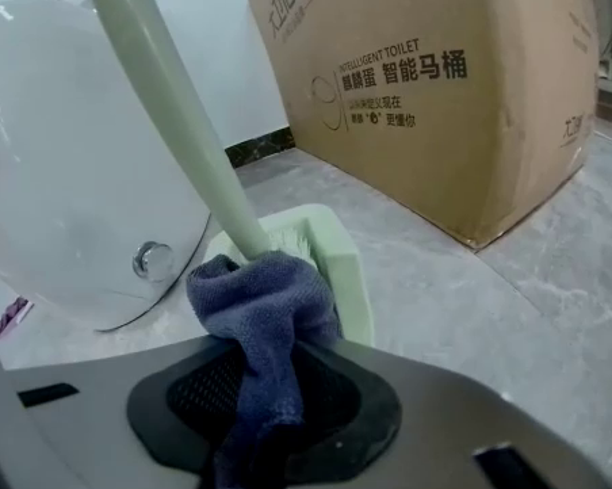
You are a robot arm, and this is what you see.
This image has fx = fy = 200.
How far into the scene is the dark blue cloth located at x=261, y=316, counting from the camera in inches?
3.2 inches
Next, the distance between the spot at pixel x=224, y=129 and the dark blue cloth located at x=261, y=316. Measure in inches.
33.5 inches
In this picture, how far from the camera is the spot at pixel x=148, y=125 in inches?
8.0 inches
depth from camera for the spot at pixel x=261, y=57
Measure in inches.
23.4 inches
